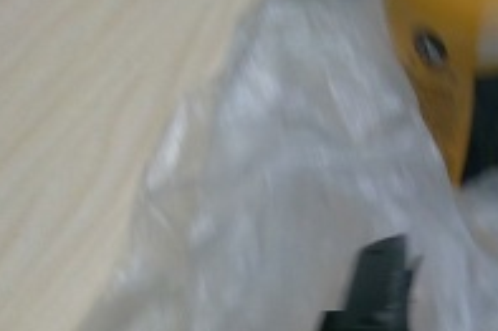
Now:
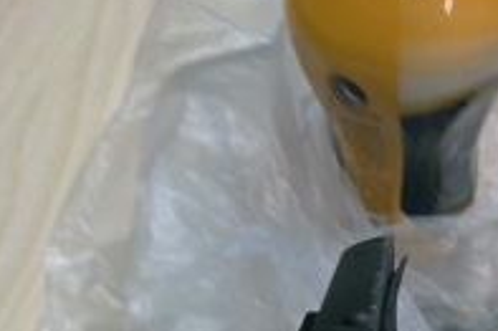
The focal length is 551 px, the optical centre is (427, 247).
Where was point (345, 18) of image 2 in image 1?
out of view
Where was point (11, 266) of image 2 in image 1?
[89, 221]
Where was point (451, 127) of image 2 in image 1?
out of view
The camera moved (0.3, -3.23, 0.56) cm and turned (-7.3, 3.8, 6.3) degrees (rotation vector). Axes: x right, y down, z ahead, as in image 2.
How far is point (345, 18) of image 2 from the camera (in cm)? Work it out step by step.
Match in image 1: out of view, so can't triangulate
Depth by eye ≈ 11.6 cm
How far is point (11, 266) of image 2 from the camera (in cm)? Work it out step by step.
Match in image 1: (89, 221)
Lens distortion: too large to triangulate
Depth by eye ≈ 22.7 cm
